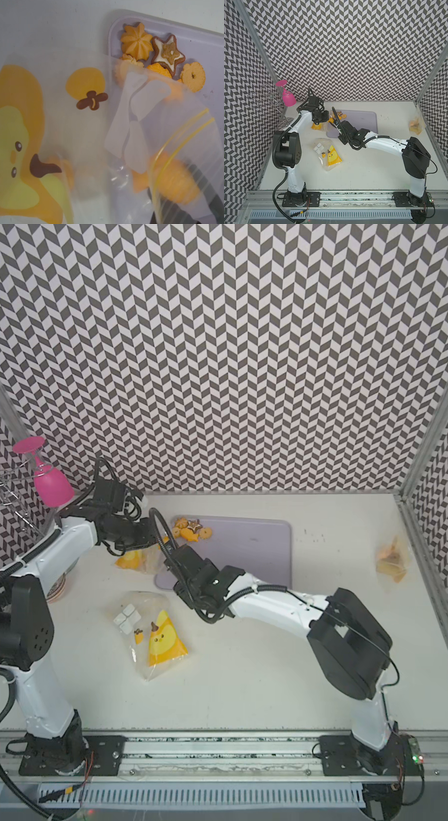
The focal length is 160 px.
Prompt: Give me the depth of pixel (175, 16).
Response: 23.9 centimetres

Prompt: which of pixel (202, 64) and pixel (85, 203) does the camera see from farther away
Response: pixel (202, 64)

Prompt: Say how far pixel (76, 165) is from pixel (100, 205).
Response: 5.3 centimetres

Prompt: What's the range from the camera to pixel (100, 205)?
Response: 19.3 centimetres

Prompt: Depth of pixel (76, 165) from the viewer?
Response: 19.1 centimetres

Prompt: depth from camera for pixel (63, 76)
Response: 20.4 centimetres

